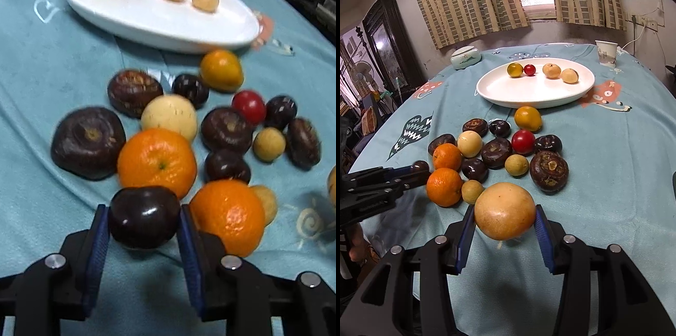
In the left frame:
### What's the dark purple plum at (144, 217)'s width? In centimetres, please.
around 3.1 centimetres

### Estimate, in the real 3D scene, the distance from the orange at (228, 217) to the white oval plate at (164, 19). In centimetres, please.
around 25.8 centimetres

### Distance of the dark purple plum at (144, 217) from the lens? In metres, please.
around 0.106 metres

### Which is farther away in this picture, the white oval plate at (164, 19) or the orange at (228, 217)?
the white oval plate

